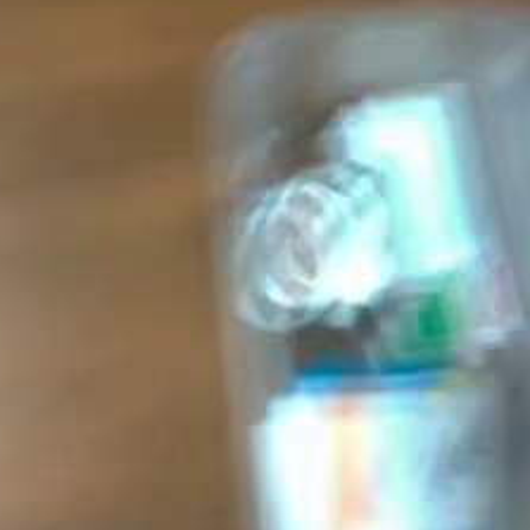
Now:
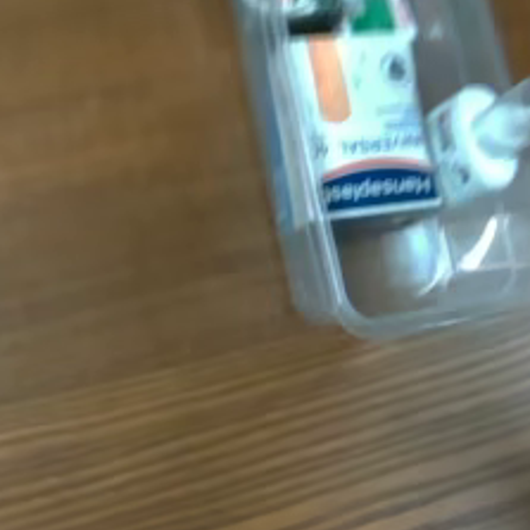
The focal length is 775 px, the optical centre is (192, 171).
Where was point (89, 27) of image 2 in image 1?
[49, 288]
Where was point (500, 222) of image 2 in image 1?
out of view
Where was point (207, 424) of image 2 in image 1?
out of view
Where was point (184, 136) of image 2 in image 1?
[165, 456]
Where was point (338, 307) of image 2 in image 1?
out of view
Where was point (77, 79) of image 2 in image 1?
[25, 365]
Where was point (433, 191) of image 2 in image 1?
out of view
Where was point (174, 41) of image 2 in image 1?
[164, 312]
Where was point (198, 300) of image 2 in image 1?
out of view
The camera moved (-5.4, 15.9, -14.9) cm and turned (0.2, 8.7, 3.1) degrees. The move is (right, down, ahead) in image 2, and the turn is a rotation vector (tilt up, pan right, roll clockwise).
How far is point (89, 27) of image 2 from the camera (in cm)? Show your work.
In image 1: (49, 288)
Lens distortion: small
With the camera's turn undone = (49, 288) rotated by (-0.2, -8.7, -3.1) degrees = (-70, 307)
Disparity in y = 307 - 27 = 280 px
Pixels from centre = 307 - 171 = 136 px
Depth = (focal length × move down - pixels from centre × move ahead) / disparity = (775 × 15.9 - 136 × (-14.9)) / 280 = (12322.5 - (-2026.4)) / 280 = 14348.9 / 280 = 51.2 cm
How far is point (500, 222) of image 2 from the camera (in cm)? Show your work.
In image 1: out of view, so can't triangulate
Estimated depth ≈ 44.9 cm
